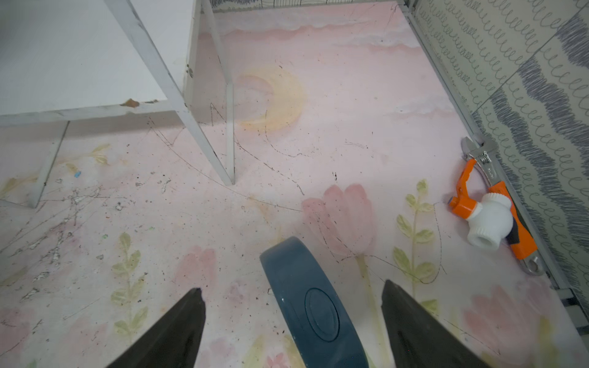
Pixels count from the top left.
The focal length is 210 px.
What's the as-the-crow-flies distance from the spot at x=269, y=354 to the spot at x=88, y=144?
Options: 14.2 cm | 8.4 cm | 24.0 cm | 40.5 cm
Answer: 40.5 cm
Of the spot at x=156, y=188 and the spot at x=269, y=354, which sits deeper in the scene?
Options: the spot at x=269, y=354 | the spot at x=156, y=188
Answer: the spot at x=156, y=188
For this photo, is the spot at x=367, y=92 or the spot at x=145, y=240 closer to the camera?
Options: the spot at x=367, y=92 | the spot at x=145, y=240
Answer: the spot at x=145, y=240
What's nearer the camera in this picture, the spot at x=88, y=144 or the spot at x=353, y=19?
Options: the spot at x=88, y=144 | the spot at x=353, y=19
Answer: the spot at x=88, y=144
